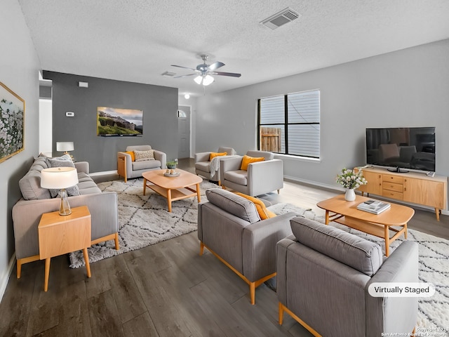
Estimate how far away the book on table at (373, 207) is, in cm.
278.3
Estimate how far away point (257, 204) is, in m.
2.104
